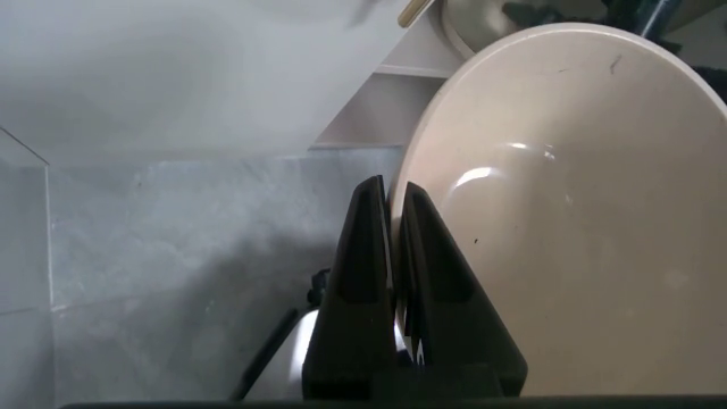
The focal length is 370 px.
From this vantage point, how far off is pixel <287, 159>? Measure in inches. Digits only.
31.7
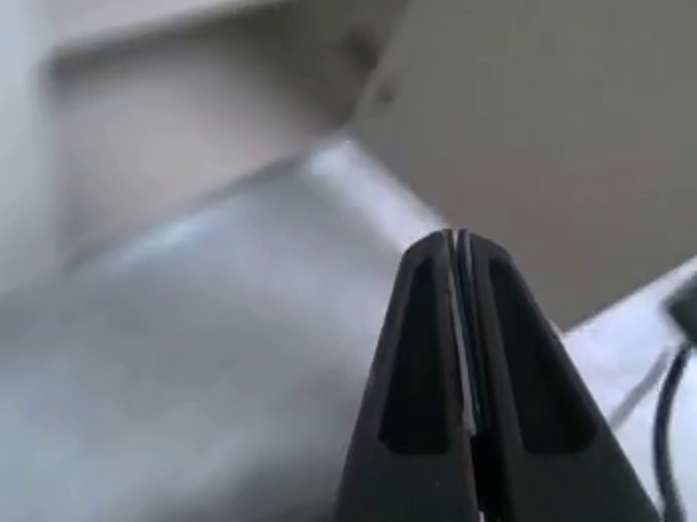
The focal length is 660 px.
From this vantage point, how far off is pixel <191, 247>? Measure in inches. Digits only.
33.1
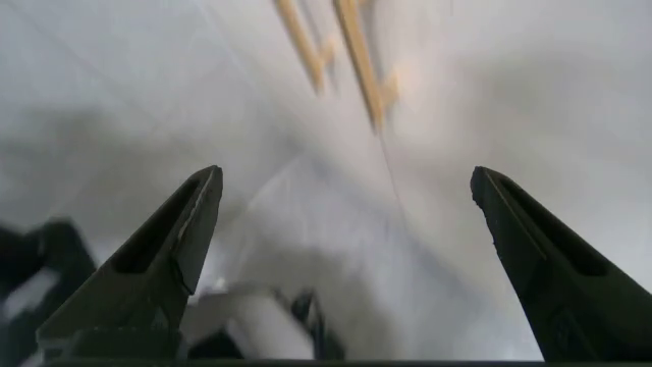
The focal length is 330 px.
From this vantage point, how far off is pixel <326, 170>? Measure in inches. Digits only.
37.5
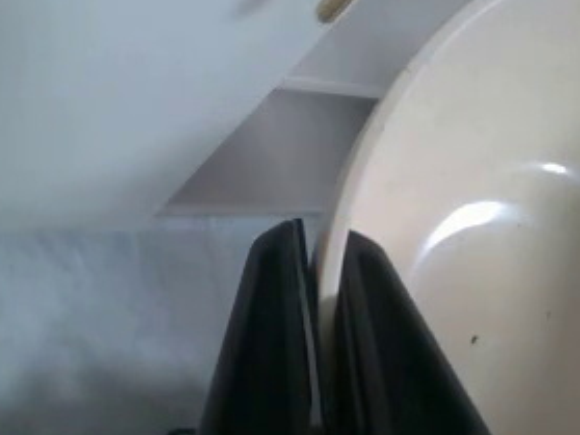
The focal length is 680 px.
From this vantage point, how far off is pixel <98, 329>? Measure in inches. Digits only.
30.7
